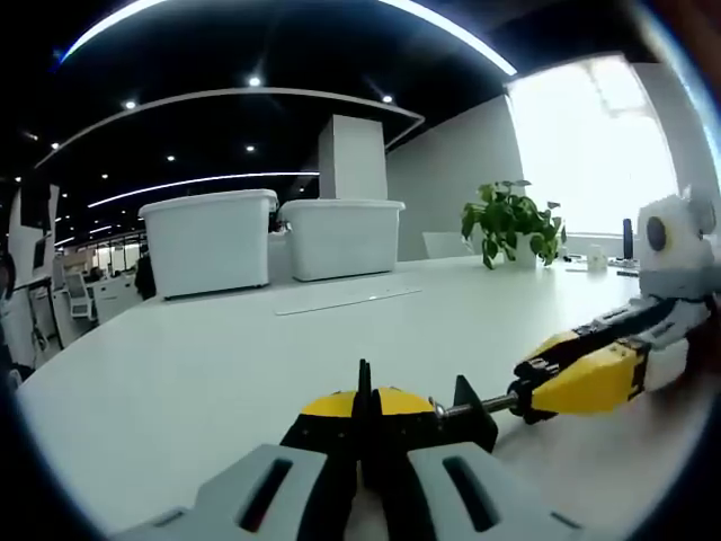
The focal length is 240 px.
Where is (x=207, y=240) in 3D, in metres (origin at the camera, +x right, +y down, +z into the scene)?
(-0.435, -0.090, 0.536)

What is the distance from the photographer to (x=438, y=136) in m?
3.117

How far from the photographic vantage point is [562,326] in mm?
216

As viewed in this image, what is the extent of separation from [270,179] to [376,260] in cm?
517.3

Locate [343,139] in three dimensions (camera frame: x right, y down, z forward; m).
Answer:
(-0.327, -1.771, 2.764)

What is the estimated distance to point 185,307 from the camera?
0.427 meters

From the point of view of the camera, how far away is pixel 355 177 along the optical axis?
2.869m

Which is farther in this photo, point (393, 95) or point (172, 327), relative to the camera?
point (393, 95)

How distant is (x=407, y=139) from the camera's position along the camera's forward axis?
3.782 m

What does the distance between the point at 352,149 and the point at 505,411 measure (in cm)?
323.1

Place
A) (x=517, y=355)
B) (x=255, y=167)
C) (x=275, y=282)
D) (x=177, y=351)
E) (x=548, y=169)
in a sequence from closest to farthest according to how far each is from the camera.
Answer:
(x=517, y=355) < (x=177, y=351) < (x=275, y=282) < (x=548, y=169) < (x=255, y=167)

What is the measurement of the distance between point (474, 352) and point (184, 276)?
703mm

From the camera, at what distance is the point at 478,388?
147 mm

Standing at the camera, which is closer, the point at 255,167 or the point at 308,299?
the point at 308,299

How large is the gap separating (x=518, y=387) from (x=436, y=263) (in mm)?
937

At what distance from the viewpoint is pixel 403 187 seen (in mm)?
4119

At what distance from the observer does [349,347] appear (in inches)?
9.52

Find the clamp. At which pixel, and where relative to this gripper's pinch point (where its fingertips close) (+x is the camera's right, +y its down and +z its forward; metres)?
(456, 410), offset (0.042, 0.010, -0.037)

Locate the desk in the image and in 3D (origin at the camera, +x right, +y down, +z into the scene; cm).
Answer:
[225, 349], at (-16.5, 8.8, 23.1)
